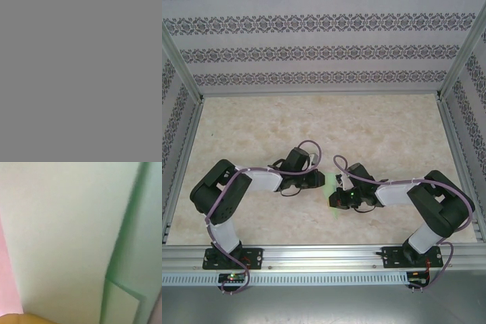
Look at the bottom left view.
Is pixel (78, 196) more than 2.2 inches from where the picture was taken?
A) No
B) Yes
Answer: B) Yes
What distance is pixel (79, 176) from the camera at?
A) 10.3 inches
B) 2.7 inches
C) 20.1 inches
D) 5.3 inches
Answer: B) 2.7 inches
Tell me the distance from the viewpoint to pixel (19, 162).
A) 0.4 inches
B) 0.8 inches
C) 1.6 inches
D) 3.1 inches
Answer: D) 3.1 inches
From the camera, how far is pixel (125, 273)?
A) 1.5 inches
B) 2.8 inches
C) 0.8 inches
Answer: B) 2.8 inches
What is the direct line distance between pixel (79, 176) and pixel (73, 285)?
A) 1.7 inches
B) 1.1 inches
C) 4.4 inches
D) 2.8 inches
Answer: B) 1.1 inches
